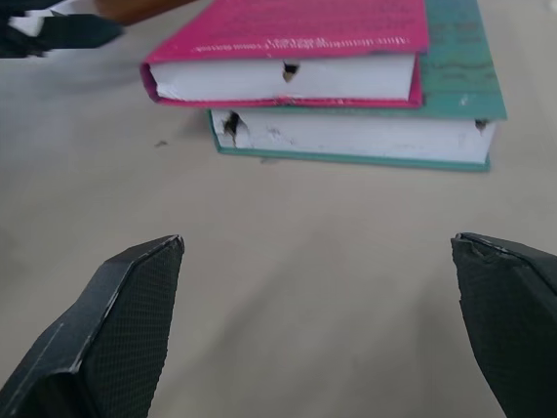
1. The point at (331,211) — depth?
About 7.5 inches.
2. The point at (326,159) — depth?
About 8.8 inches.
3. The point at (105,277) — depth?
About 2.8 inches.
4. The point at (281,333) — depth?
About 5.7 inches.
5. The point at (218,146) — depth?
About 9.6 inches.
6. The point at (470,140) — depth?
About 7.5 inches.
